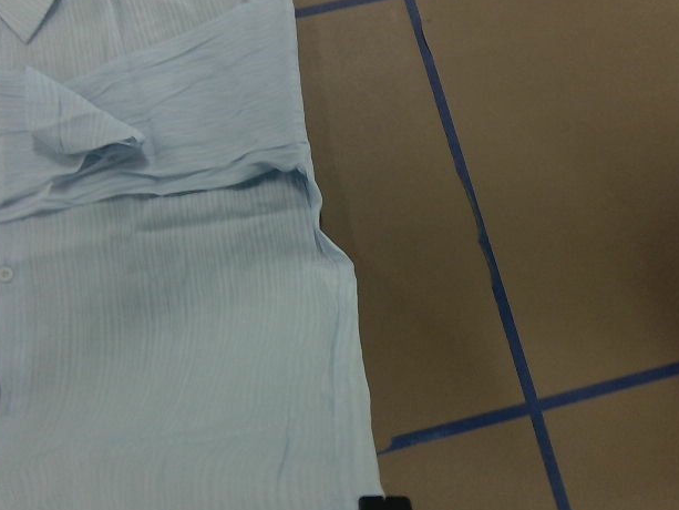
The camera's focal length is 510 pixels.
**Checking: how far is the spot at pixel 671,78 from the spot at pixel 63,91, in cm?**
About 56.4 centimetres, straight-line.

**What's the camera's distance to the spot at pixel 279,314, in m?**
Looks like 0.428 metres.

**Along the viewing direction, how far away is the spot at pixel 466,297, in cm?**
Around 43.3 centimetres.

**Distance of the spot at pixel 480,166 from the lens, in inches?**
Roughly 18.0 inches.

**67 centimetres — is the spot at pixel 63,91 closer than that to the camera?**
yes

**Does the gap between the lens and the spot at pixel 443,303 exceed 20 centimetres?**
yes

